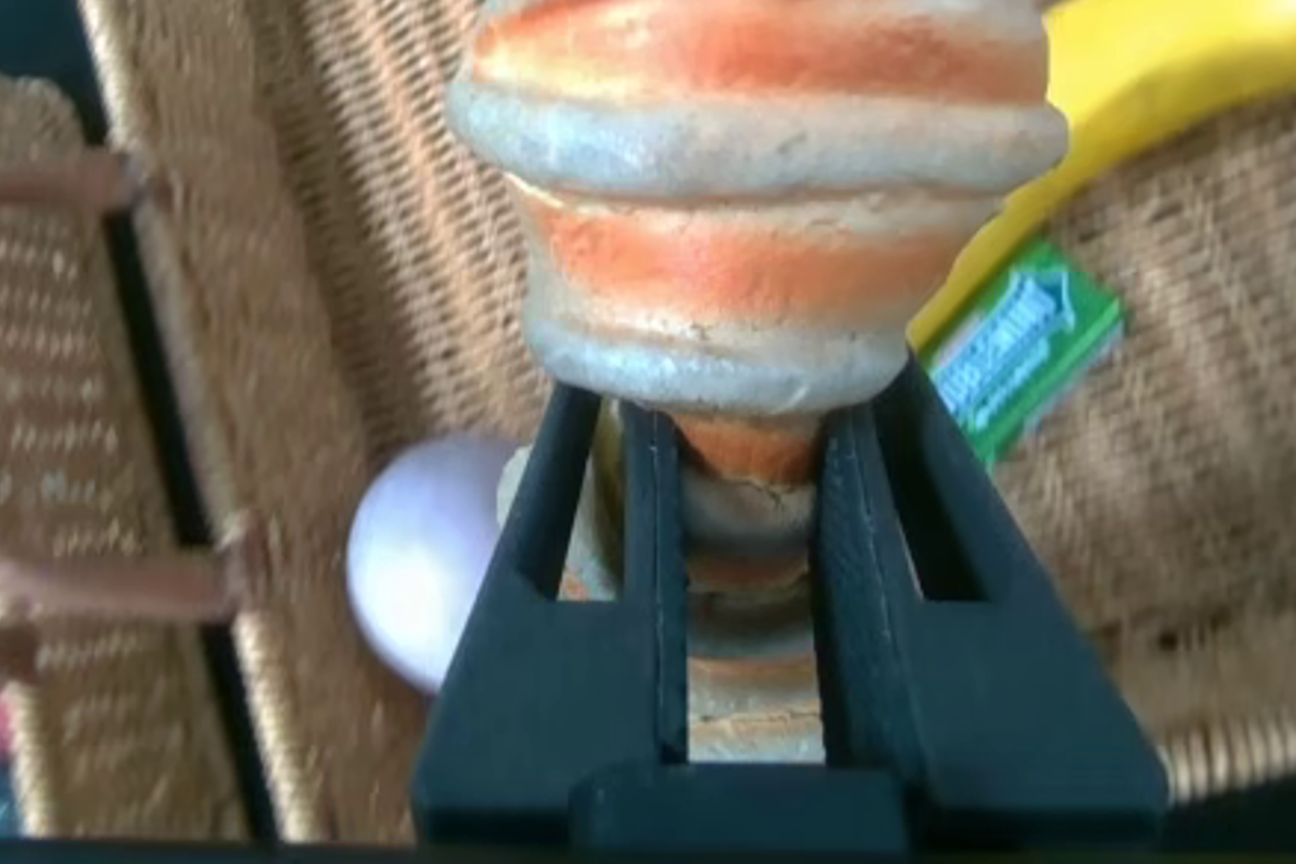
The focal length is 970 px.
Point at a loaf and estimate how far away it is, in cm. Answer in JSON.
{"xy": [753, 140], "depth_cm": 8.1}
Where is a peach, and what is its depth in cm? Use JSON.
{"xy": [427, 575], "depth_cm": 22.1}
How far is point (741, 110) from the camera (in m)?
0.082
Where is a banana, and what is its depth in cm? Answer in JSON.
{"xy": [1285, 22], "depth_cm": 19.5}
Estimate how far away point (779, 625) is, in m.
0.117
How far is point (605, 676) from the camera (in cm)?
7.6
